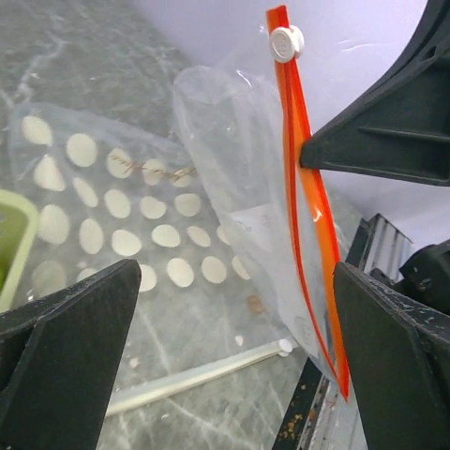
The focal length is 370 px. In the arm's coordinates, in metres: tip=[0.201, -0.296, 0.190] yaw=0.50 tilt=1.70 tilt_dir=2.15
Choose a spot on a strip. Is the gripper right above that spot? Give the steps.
Strip: pixel (310, 206)
Spot straight below the gripper: (115, 422)
Error right in the image ~ 0.038 m
Error up in the image ~ 0.069 m
Image right, in the arm's axes = (cos(yaw), sin(yaw)) = (cos(0.50), sin(0.50)) = (0.878, 0.479)
Image up, in the arm's axes = (-sin(yaw), cos(yaw)) = (-0.479, 0.878)
Move = error right * image right + error up * image up = 0.038 * (0.878, 0.479) + 0.069 * (-0.479, 0.878) = (0.000, 0.079) m
New position = tip + move = (0.201, -0.296) + (0.000, 0.079) = (0.201, -0.217) m
Distance to move = sqrt(0.000**2 + 0.079**2) = 0.079 m
Lined up (within 0.02 m)? 0.079 >= 0.02, so no
